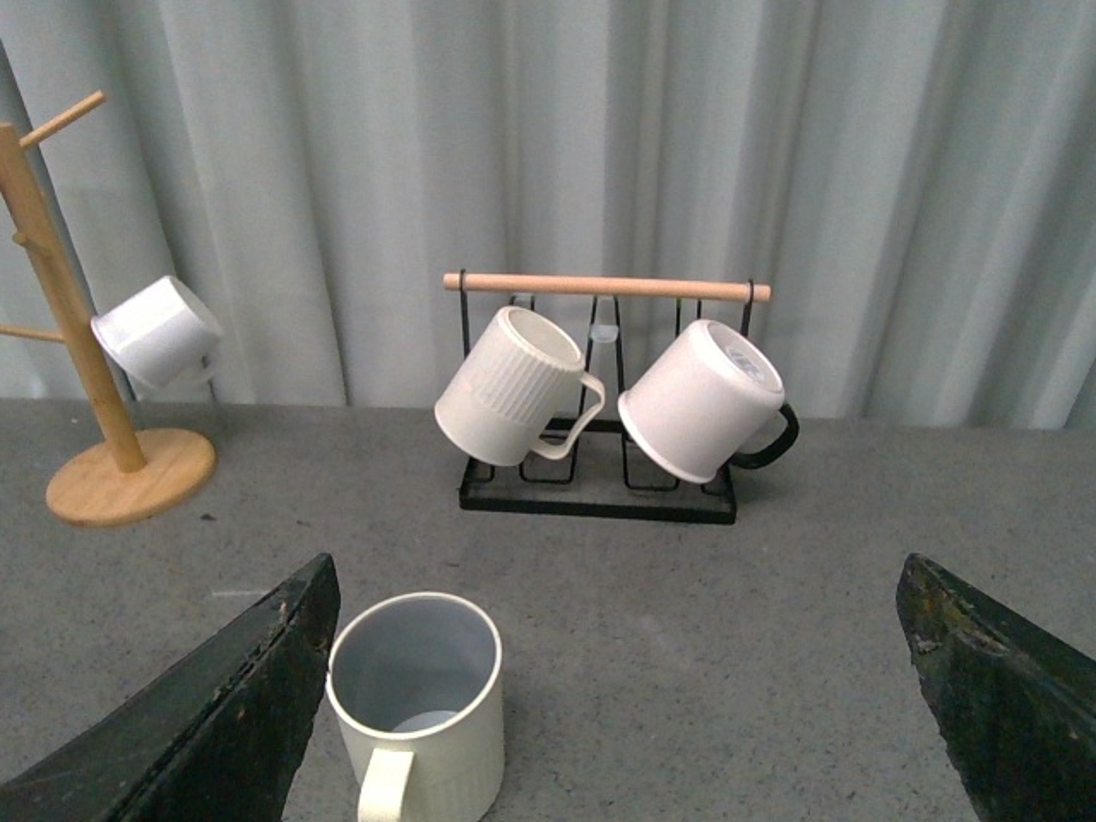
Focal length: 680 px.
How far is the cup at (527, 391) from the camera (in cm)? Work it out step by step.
True size ≈ 11.6 cm
Endpoints: (482, 461), (566, 334)
Apparent size = sqrt((566 - 482)^2 + (461 - 334)^2) = 152 px
Depth = focal length * true size / apparent size = 680 * 11.6 / 152 = 51.9 cm
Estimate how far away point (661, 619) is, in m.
0.460
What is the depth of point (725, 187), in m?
0.591
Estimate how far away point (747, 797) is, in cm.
35.5
